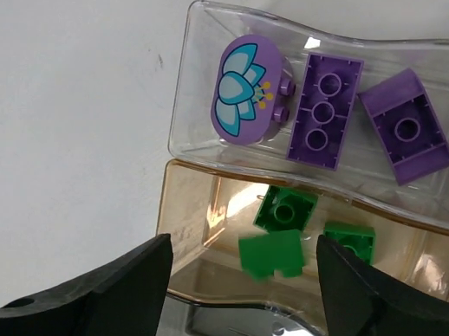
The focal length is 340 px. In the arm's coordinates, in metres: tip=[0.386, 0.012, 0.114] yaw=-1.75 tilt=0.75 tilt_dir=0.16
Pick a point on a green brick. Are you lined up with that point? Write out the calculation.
Green brick: pixel (271, 254)
Spot straight below the gripper: (281, 212)
Offset right in the image ≈ -0.004 m
Offset up in the image ≈ -0.026 m
Image right, in the arm's axes = (cos(yaw), sin(yaw)) = (cos(-1.75), sin(-1.75)) = (-0.178, -0.984)
Image up, in the arm's axes = (-sin(yaw), cos(yaw)) = (0.984, -0.178)
Move = offset right × image right + offset up × image up = -0.004 × (-0.178, -0.984) + (-0.026) × (0.984, -0.178) = (-0.025, 0.009) m
Goal = tip + move = (0.386, 0.012) + (-0.025, 0.009) = (0.361, 0.021) m
Distance to move = √((-0.025)² + 0.009²) = 0.027 m
Lined up (within 0.02 m)? 0.027 ≥ 0.02, so no
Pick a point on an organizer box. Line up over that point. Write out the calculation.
Organizer box: pixel (179, 125)
Spot straight below the gripper: (281, 212)
Offset right in the image ≈ -0.082 m
Offset up in the image ≈ 0.056 m
Image right, in the arm's axes = (cos(yaw), sin(yaw)) = (cos(-1.75), sin(-1.75)) = (-0.178, -0.984)
Image up, in the arm's axes = (-sin(yaw), cos(yaw)) = (0.984, -0.178)
Move = offset right × image right + offset up × image up = -0.082 × (-0.178, -0.984) + 0.056 × (0.984, -0.178) = (0.070, 0.071) m
Goal = tip + move = (0.386, 0.012) + (0.070, 0.071) = (0.456, 0.083) m
Distance to move = √(0.070² + 0.071²) = 0.100 m
Lined up before moving (within 0.02 m)? 0.100 ≥ 0.02, so no
